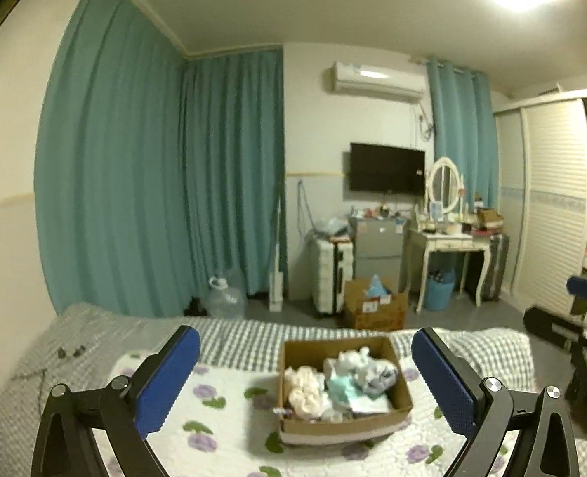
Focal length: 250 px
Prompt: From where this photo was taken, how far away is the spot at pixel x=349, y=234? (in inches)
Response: 74.4 in or so.

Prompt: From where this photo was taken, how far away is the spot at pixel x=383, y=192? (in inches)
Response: 83.3 in or so.

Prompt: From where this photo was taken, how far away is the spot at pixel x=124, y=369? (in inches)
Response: 14.6 in or so.

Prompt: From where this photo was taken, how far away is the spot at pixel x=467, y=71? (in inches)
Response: 72.0 in or so.

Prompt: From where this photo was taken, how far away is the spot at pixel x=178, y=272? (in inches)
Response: 77.3 in or so.

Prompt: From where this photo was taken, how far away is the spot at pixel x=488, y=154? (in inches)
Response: 77.6 in or so.

